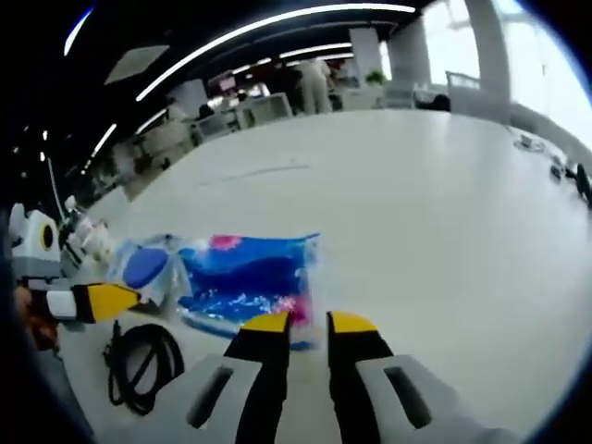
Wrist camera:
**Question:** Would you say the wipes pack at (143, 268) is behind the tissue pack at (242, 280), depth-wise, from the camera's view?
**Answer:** yes

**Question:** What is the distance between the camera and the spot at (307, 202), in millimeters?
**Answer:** 253 millimeters

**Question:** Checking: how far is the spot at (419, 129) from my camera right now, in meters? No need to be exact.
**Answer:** 0.43 meters

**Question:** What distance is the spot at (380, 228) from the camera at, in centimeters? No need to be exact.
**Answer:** 19 centimeters

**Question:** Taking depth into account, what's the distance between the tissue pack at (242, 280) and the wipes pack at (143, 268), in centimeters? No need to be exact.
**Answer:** 18 centimeters

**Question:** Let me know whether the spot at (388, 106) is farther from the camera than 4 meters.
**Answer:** no

